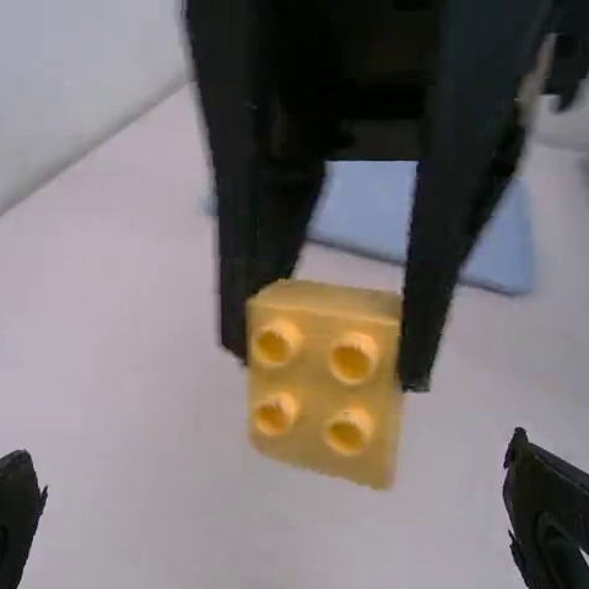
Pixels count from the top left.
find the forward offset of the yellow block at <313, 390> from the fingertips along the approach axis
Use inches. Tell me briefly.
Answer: Looks like 0.3 inches.
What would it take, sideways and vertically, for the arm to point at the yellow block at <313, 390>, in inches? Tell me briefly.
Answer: Approximately 0.3 inches to the right and 0.6 inches up.
